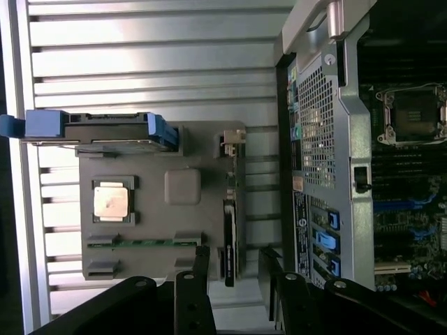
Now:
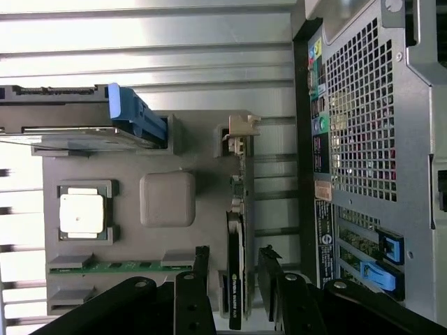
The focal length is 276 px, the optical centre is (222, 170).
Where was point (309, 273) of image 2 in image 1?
[289, 250]
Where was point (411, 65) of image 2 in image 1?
[341, 99]
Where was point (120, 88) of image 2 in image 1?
[155, 116]
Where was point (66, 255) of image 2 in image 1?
[98, 234]
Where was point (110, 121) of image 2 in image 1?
[147, 135]
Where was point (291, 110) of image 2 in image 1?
[275, 120]
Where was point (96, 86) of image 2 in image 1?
[137, 113]
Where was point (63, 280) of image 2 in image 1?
[95, 254]
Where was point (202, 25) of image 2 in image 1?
[204, 53]
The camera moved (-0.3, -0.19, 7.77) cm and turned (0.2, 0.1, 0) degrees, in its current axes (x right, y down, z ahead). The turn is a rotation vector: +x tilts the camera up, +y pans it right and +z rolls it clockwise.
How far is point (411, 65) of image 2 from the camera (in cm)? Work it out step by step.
In image 1: (341, 99)
Lens distortion: small
With the camera's turn undone = (341, 99) rotated by (-0.2, -0.1, 0) degrees = (340, 100)
Disparity in x = 340 - 411 = -71 px
Pixels from centre = 340 - 222 = 118 px
Depth = (focal length * move right - pixels from centre * move ahead) / disparity = (276 * (-0.3) - 118 * 7.77) / (-71) = (-82.8 - 916.86) / (-71) = -999.66 / (-71) = 14.1 cm
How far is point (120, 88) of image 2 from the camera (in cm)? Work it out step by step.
In image 1: (155, 116)
Lens distortion: small
With the camera's turn undone = (155, 116) rotated by (-0.2, -0.1, 0) degrees = (155, 117)
Disparity in x = 155 - 120 = 35 px
Pixels from centre = 155 - 222 = -67 px
Depth = (focal length * move right - pixels from centre * move ahead) / disparity = (276 * (-0.3) - (-67) * 7.77) / 35 = (-82.8 - (-520.59)) / 35 = 437.79 / 35 = 12.5 cm
